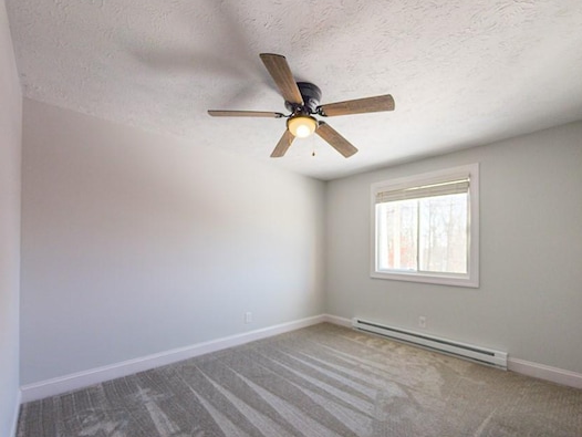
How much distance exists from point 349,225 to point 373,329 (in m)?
1.57

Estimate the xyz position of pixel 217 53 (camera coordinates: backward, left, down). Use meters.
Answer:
(-1.87, 0.45, -1.00)

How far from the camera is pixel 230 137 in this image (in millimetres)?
3190

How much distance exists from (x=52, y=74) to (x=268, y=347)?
10.4ft

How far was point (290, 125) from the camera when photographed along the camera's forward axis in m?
2.09

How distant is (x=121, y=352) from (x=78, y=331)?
428mm

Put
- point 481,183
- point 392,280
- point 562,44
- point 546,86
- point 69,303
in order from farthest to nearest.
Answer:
point 392,280
point 481,183
point 69,303
point 546,86
point 562,44

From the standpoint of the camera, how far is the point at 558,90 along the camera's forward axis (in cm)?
214

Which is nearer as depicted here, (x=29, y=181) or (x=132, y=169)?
(x=29, y=181)

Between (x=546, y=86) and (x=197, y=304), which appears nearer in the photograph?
(x=546, y=86)

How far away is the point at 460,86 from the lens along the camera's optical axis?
2.14 metres

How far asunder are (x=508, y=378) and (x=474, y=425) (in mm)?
1025

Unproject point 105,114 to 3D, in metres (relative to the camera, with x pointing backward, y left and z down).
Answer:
(-2.73, 1.65, -0.92)

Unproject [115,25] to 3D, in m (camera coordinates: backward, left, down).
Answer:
(-1.68, 0.94, -1.03)

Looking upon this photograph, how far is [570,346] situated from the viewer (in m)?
2.47

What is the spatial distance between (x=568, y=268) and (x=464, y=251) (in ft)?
2.99

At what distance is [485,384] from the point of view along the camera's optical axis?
2.47m

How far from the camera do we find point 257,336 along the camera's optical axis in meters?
3.74

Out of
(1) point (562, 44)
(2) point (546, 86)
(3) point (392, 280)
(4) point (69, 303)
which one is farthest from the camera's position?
(3) point (392, 280)

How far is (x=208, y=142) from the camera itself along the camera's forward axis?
3336 mm

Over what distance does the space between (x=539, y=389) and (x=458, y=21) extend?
2.93 meters

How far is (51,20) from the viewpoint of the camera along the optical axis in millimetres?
1660

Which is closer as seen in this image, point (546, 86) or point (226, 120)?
point (546, 86)
